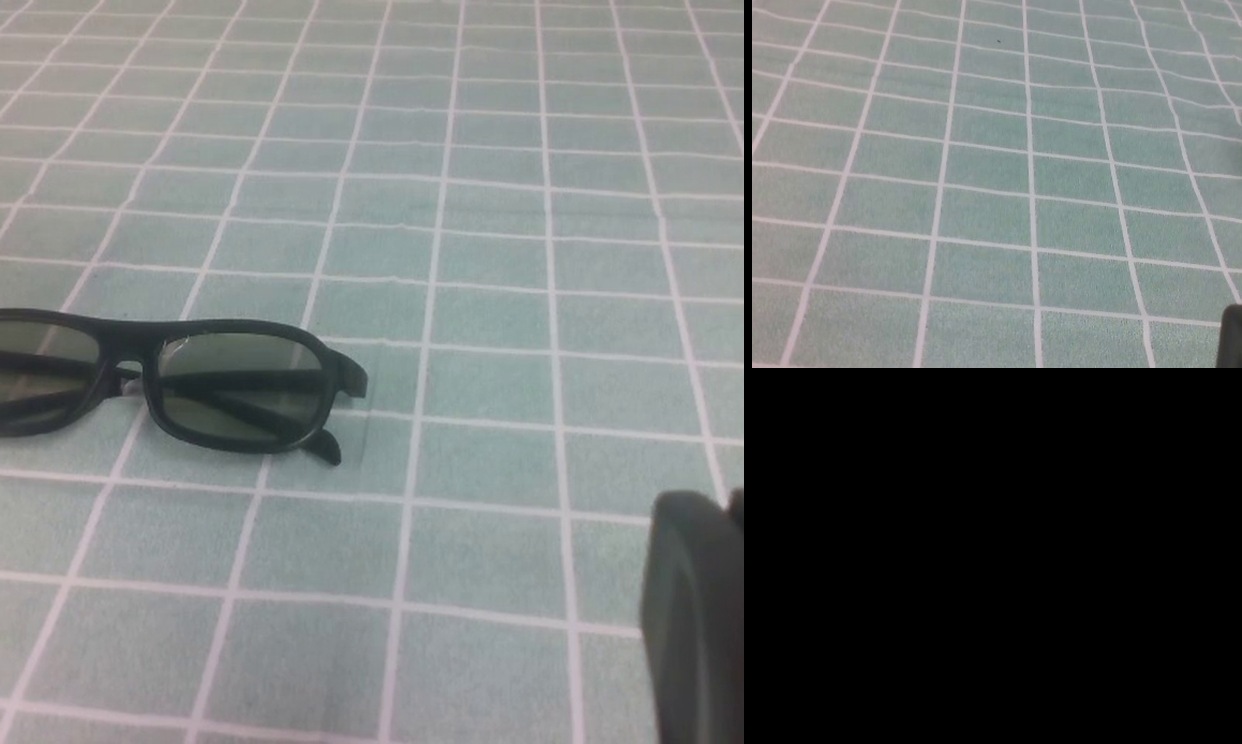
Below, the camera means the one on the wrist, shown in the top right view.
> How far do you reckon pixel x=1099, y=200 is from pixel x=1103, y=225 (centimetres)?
Roughly 2.1cm
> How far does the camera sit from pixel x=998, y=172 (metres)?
Roughly 0.348m
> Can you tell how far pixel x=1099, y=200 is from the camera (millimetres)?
Roughly 340mm
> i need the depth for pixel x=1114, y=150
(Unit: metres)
Roughly 0.378m
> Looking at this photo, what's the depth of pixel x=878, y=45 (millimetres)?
Roughly 438mm
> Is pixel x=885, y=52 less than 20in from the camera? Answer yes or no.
Yes
